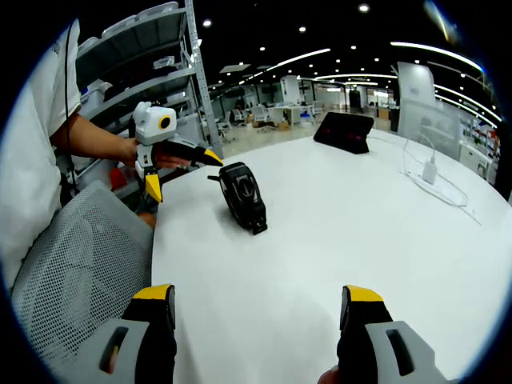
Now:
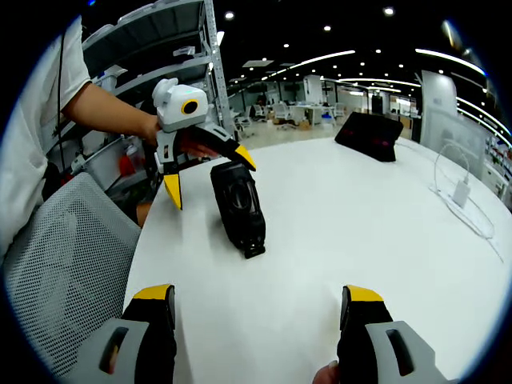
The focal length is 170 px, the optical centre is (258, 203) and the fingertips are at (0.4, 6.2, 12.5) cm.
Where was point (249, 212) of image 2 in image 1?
[253, 199]
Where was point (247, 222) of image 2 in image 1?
[251, 207]
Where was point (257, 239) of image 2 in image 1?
[260, 219]
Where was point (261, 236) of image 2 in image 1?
[263, 217]
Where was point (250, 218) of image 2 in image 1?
[253, 204]
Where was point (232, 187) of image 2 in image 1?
[240, 180]
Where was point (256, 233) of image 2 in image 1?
[258, 215]
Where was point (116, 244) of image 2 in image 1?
[132, 245]
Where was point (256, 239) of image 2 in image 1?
[259, 219]
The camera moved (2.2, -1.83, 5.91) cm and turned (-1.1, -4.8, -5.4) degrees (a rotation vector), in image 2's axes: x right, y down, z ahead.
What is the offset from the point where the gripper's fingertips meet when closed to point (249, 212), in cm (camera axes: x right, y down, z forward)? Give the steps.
Same point in image 1: (253, 199)
Lens distortion: small
Corrected for the turn = (253, 199) rotated by (1.1, 4.8, 5.4) degrees = (268, 196)
Disparity in x = 268 - 249 = 19 px
Pixels from centre = 268 - 258 = 10 px
Depth = (focal length · move right - pixels from centre · move ahead) / disparity = (170 · 2.2 - 10 · 5.91) / 19 = (374 - 59.1) / 19 = 314.9 / 19 = 16.6 cm
Right of the camera = (x - centre x) · depth / focal length = (249 - 258) · 16.6 / 170 = -0.9 cm
Down from the camera = (y - centre y) · depth / focal length = (212 - 203) · 16.6 / 170 = 0.9 cm
From the fingertips = (right, down, depth) - fingertips = (-0.9, 0.9, 16.6) - (0.4, 6.2, 12.5) = (-1.3, -5.3, 4.1) cm
Between the fingers? no
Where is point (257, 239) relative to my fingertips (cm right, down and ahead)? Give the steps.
Same point in image 1: (260, 219)
Lens distortion: small
Corrected for the turn = (260, 219) rotated by (1.1, 4.8, 5.4) degrees = (273, 217)
Disparity in y = 217 - 239 = -22 px
Pixels from centre = 217 - 203 = 14 px
Depth = (focal length · move down - pixels from centre · move ahead) / disparity = (170 · (-1.83) - 14 · 5.91) / (-22) = (-311.1 - 82.74) / (-22) = -393.84 / (-22) = 17.9 cm
Right of the camera = (x - centre x) · depth / focal length = (257 - 258) · 17.9 / 170 = -0.1 cm
Down from the camera = (y - centre y) · depth / focal length = (239 - 203) · 17.9 / 170 = 3.8 cm
From the fingertips = (right, down, depth) - fingertips = (-0.1, 3.8, 17.9) - (0.4, 6.2, 12.5) = (-0.5, -2.4, 5.4) cm
Between the fingers? no
